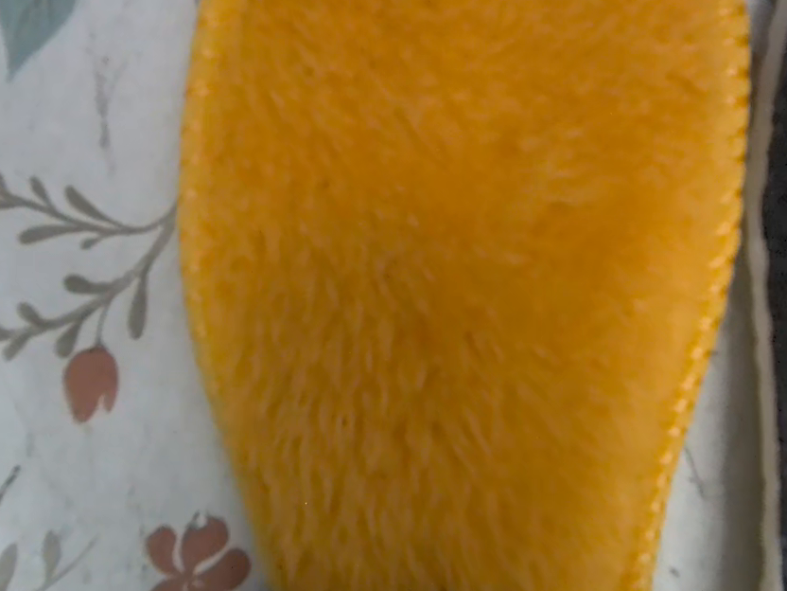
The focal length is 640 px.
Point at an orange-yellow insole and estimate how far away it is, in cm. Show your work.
Location: (461, 152)
Endpoints: (183, 273), (728, 273)
Size in the image = 728 - 183 = 545 px
True size ≈ 8.0 cm
Depth = focal length · true size / size in the image = 640 · 8.0 / 545 = 9.4 cm
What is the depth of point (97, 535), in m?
0.10
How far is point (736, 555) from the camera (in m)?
0.10
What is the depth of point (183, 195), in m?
0.09
